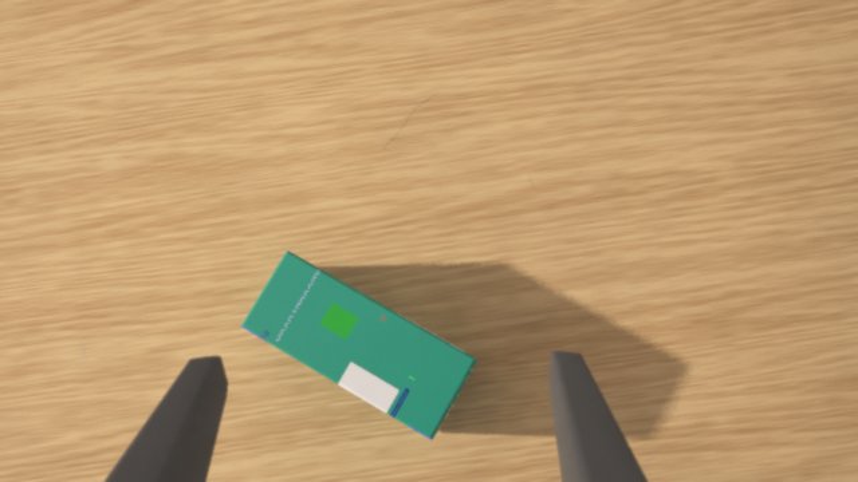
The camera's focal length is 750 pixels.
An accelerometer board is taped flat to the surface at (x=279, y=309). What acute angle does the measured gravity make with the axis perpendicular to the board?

0 degrees

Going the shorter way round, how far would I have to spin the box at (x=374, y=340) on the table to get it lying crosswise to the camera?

30 degrees

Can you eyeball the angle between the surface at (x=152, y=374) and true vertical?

90 degrees

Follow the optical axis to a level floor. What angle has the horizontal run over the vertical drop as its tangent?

11 degrees

